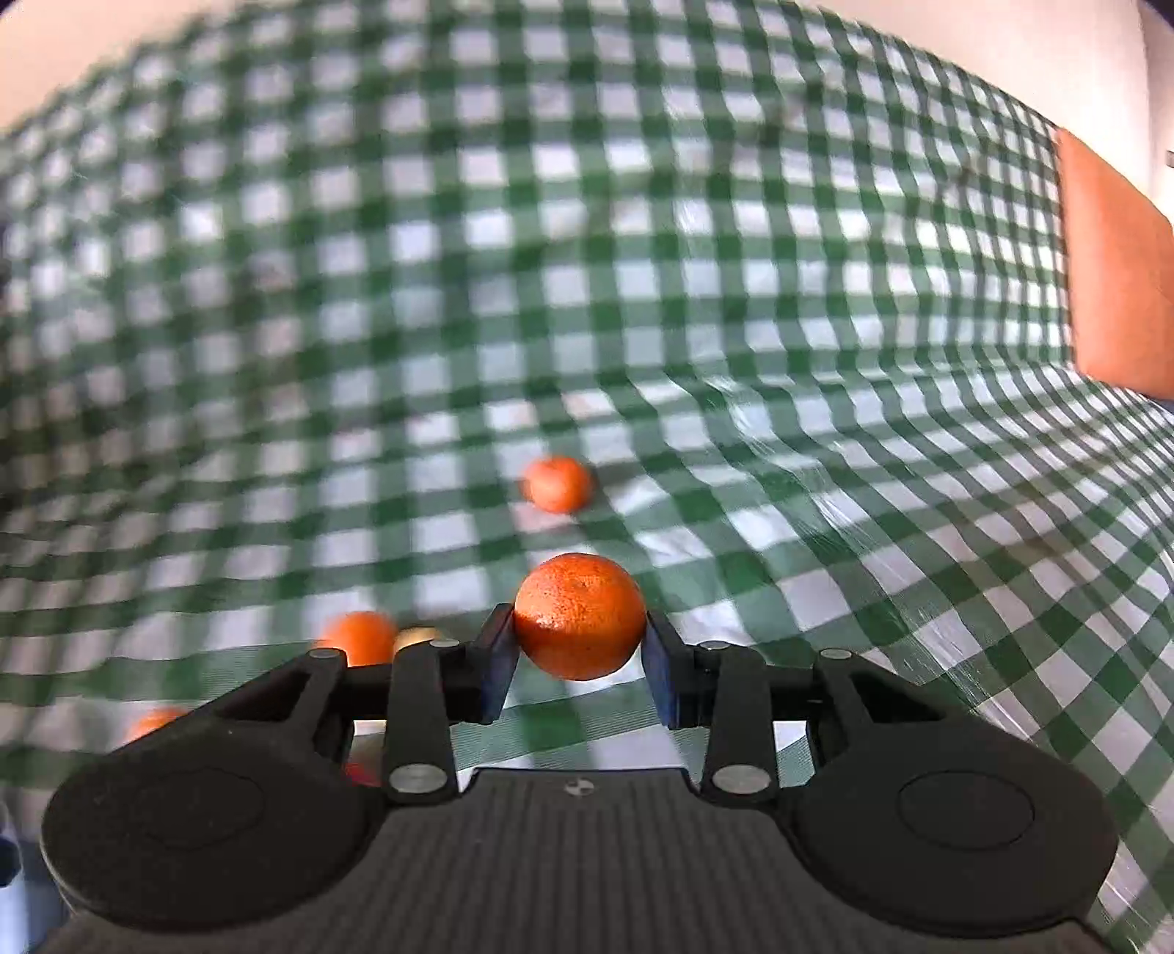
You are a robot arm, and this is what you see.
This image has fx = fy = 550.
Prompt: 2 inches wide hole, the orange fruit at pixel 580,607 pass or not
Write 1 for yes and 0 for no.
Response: 1

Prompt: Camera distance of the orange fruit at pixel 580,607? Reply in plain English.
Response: I'd say 4.7 inches.

